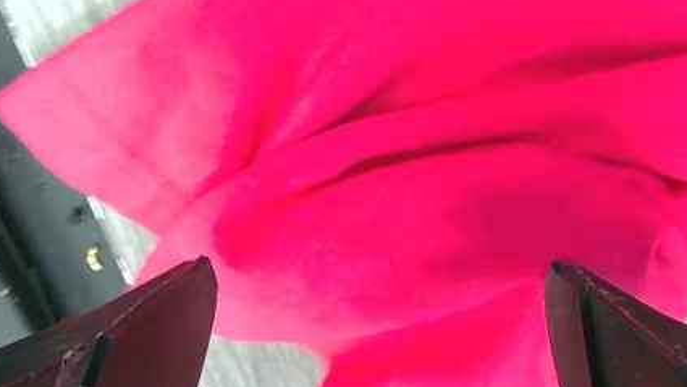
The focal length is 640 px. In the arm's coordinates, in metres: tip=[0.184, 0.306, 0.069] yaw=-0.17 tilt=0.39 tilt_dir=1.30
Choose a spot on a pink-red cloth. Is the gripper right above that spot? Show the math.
Pink-red cloth: at (592, 39)
Where the gripper would land: (378, 234)
Offset right in the image ≈ 0.057 m
Offset up in the image ≈ 0.045 m
Image right, in the arm's axes = (cos(yaw), sin(yaw)) = (cos(-0.17), sin(-0.17)) = (0.986, -0.169)
Image up, in the arm's axes = (-sin(yaw), cos(yaw)) = (0.169, 0.986)
Move = offset right · image right + offset up · image up = 0.057 · (0.986, -0.169) + 0.045 · (0.169, 0.986) = (0.064, 0.035) m
Target = tip + move = (0.184, 0.306) + (0.064, 0.035) = (0.248, 0.341) m
Distance to move = √(0.064² + 0.035²) = 0.073 m
Lined up (within 0.02 m)? 0.073 ≥ 0.02, so no
